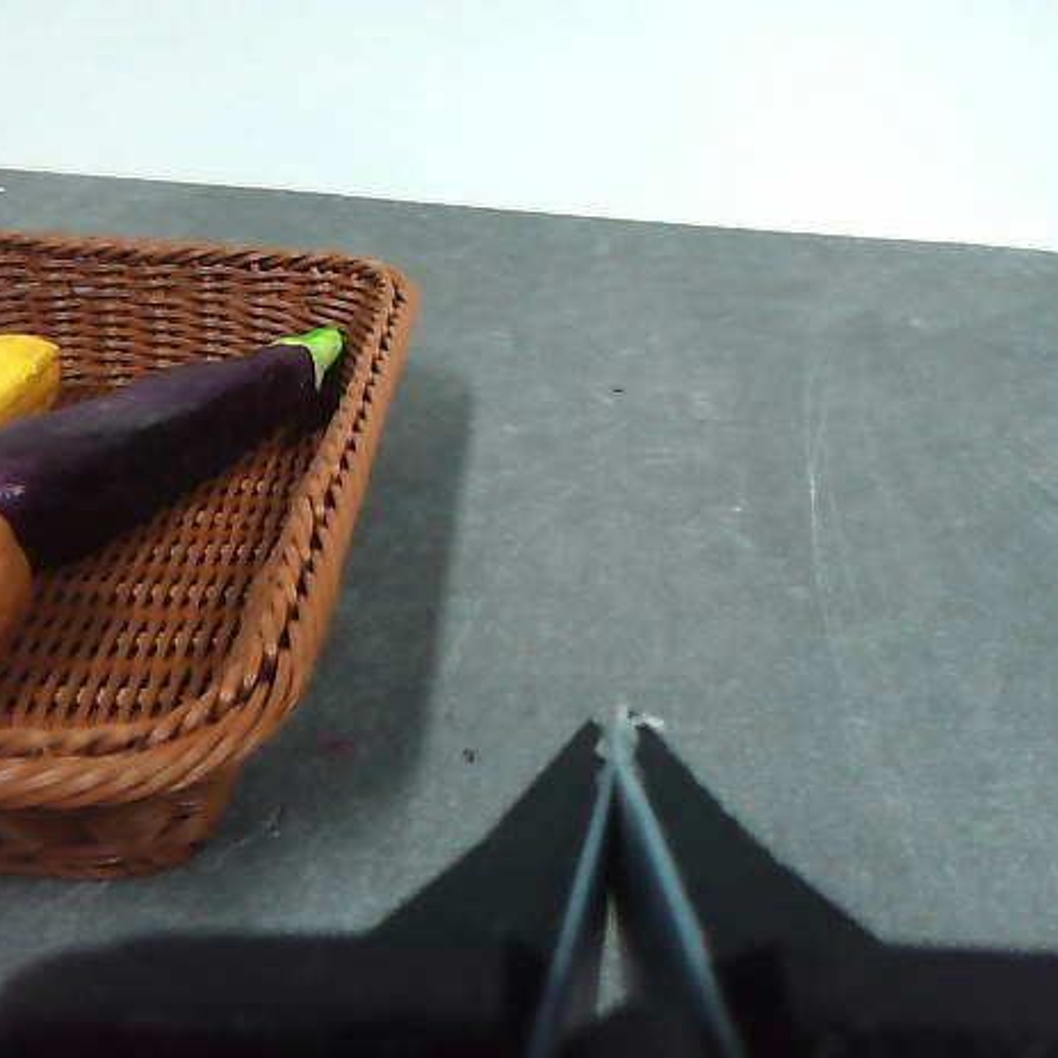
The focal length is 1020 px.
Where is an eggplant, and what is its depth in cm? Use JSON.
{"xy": [74, 473], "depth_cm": 29.4}
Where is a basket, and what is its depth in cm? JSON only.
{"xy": [165, 648], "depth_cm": 29.9}
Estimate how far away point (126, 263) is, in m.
0.396
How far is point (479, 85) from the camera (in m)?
0.657
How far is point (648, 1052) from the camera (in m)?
0.075
